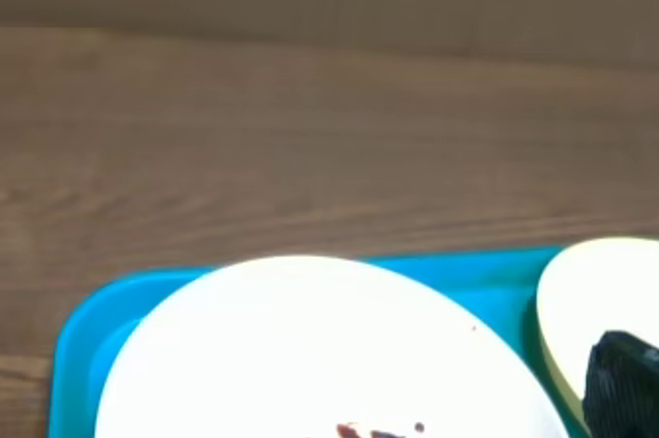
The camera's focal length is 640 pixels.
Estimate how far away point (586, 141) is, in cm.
53.2
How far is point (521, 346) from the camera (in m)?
0.329
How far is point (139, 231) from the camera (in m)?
0.363
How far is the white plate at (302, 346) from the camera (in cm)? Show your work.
Real size ≈ 18.1 cm
Edge pixels: (111, 370), (529, 370)
Size in pixels = 529 - 111 = 418 px
Distance = focal length × real size / size in pixels = 640 × 18.1 / 418 = 27.7 cm
